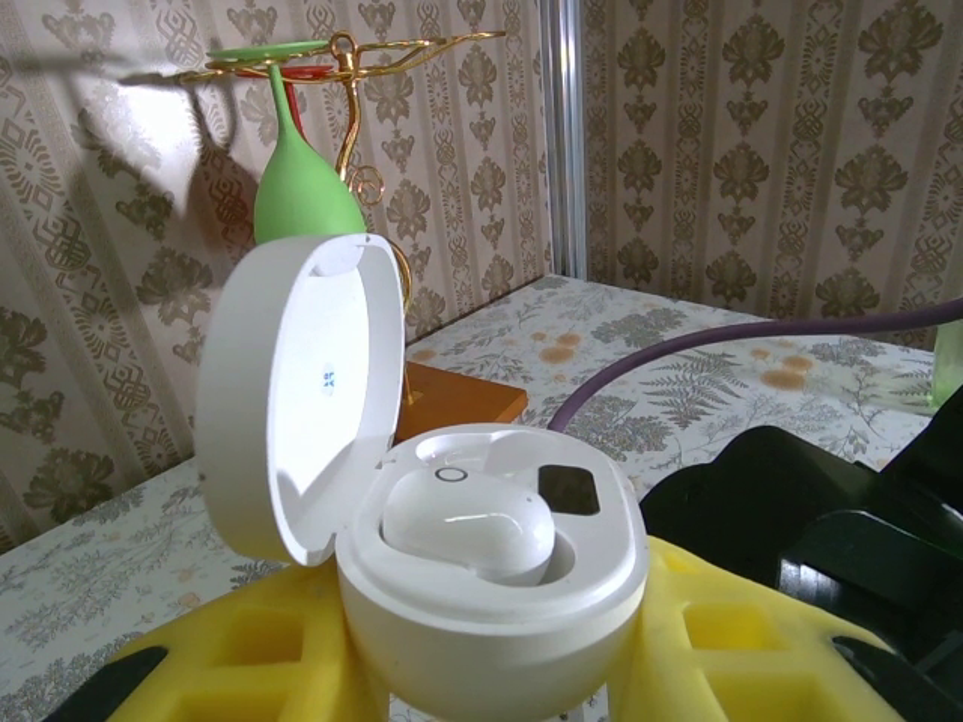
(1) The charging case at column 298, row 384 doesn't move. Which way, right or left, does the seated earbud need to travel in the image to reach it?
(1) left
(2) right
Solution: 1
(2) which way does the charging case at column 298, row 384 move in the image to get to the seated earbud, up or down?
(1) up
(2) down
Solution: 2
